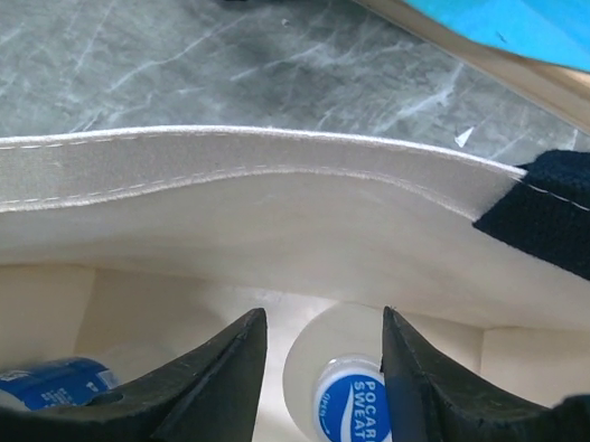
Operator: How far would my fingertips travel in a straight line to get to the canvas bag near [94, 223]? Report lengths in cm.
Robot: Approximately 7.9 cm
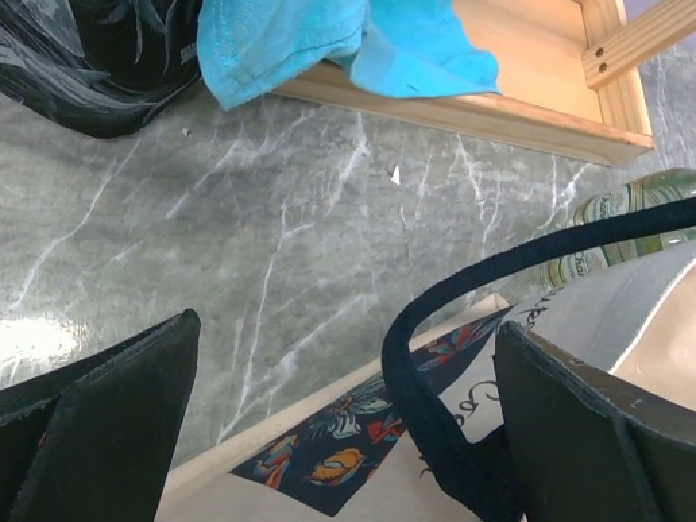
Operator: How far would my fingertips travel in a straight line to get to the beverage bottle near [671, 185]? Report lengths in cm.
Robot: Approximately 42.8 cm
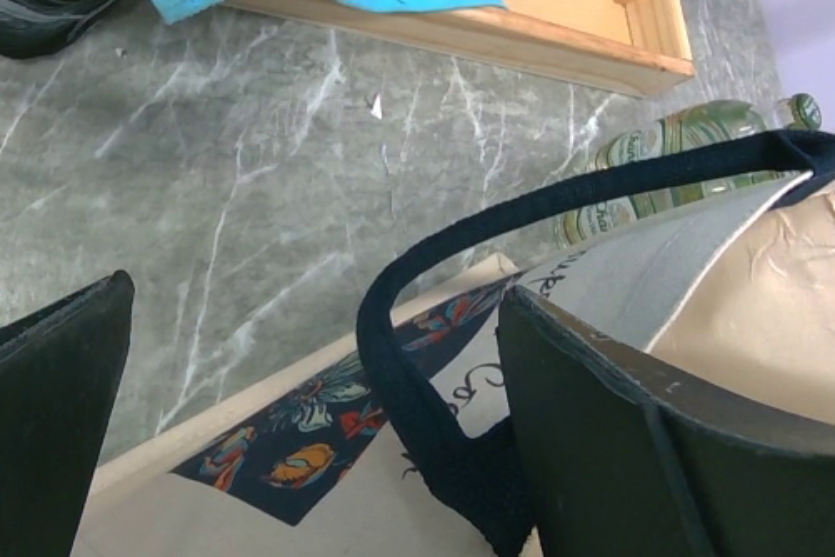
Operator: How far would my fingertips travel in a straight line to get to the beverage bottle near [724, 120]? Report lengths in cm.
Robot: Approximately 43.0 cm
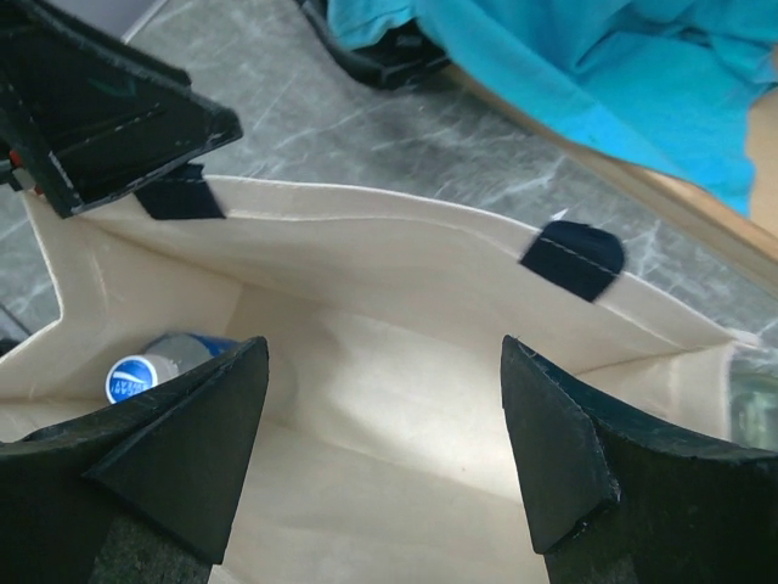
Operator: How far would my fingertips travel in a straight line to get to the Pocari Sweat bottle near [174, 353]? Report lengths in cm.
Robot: Approximately 18.8 cm
